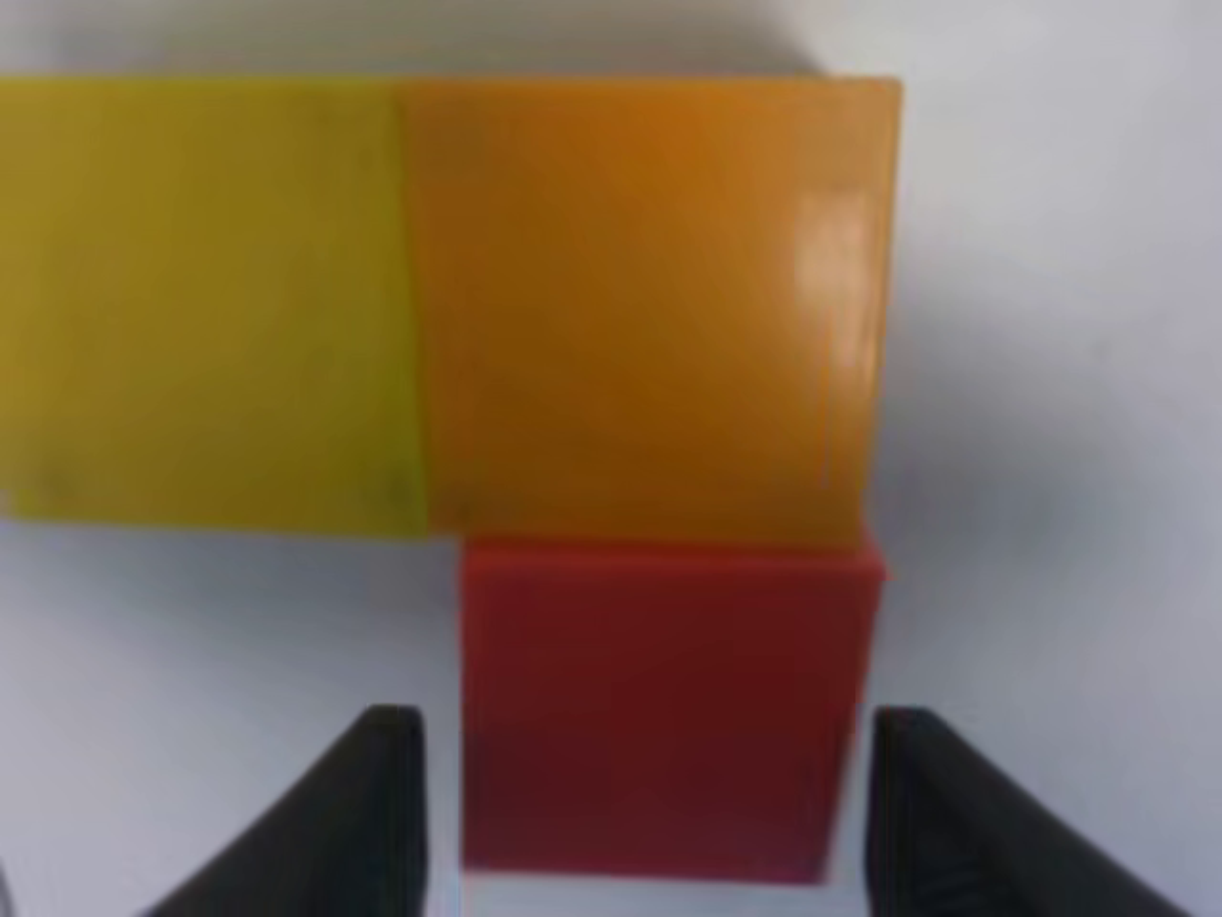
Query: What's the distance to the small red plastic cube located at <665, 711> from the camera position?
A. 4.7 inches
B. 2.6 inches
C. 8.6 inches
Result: A. 4.7 inches
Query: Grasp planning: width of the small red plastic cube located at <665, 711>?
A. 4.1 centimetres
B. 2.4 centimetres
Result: A. 4.1 centimetres
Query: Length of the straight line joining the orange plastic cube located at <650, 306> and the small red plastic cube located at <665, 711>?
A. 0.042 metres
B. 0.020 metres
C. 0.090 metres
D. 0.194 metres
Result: A. 0.042 metres
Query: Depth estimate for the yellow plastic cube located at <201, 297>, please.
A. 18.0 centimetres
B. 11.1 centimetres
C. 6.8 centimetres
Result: B. 11.1 centimetres
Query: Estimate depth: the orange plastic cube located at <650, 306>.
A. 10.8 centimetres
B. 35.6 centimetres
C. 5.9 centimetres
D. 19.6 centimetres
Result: A. 10.8 centimetres
